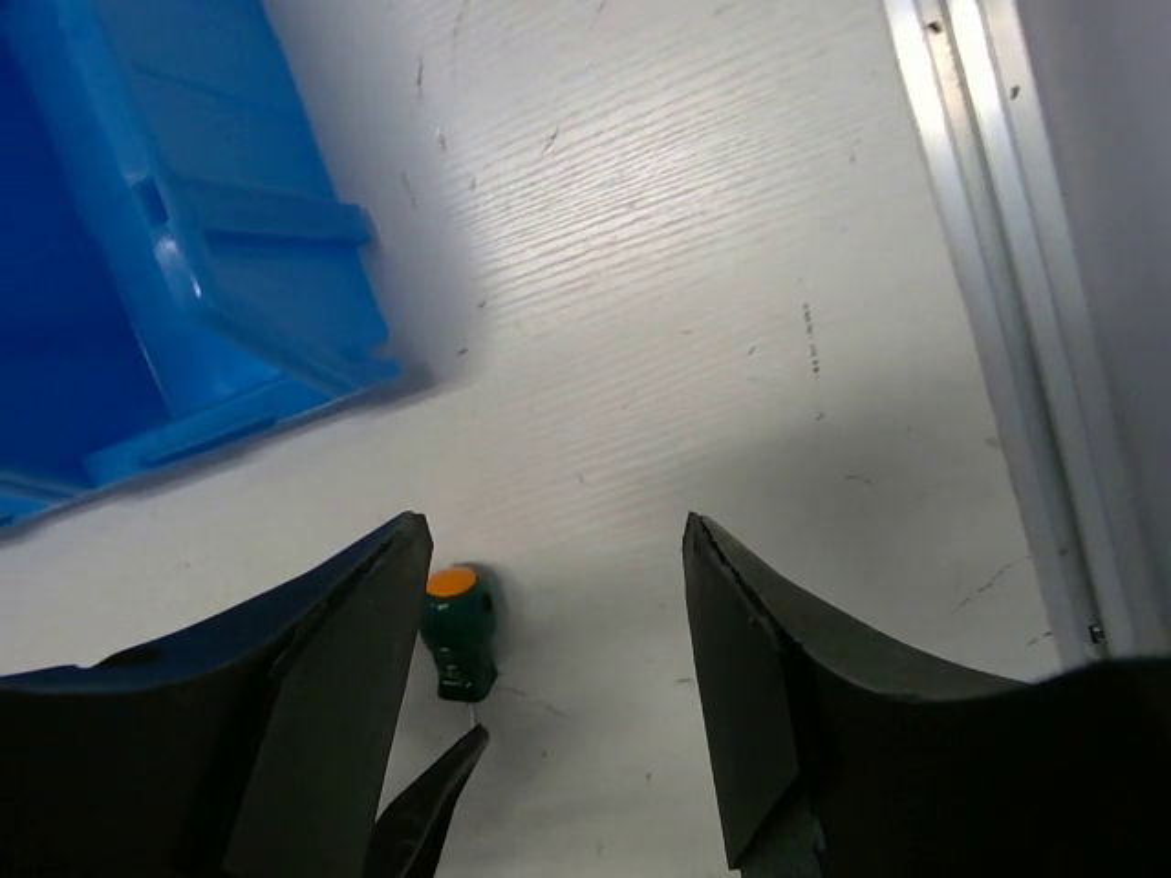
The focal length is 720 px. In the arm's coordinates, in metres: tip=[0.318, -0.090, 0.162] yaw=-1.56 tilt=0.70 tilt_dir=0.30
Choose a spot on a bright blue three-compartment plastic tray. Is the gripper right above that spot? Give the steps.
Bright blue three-compartment plastic tray: pixel (189, 306)
Where the gripper would land: (659, 413)
Offset right in the image ~ -0.119 m
Offset up in the image ~ 0.044 m
Image right, in the arm's axes = (cos(yaw), sin(yaw)) = (cos(-1.56), sin(-1.56)) = (0.011, -1.000)
Image up, in the arm's axes = (-sin(yaw), cos(yaw)) = (1.000, 0.011)
Move = offset right * image right + offset up * image up = -0.119 * (0.011, -1.000) + 0.044 * (1.000, 0.011) = (0.043, 0.119) m
Target = tip + move = (0.318, -0.090) + (0.043, 0.119) = (0.361, 0.029) m
Length of the move = sqrt(0.043**2 + 0.119**2) = 0.127 m
Lined up (within 0.02 m)? 0.127 >= 0.02, so no
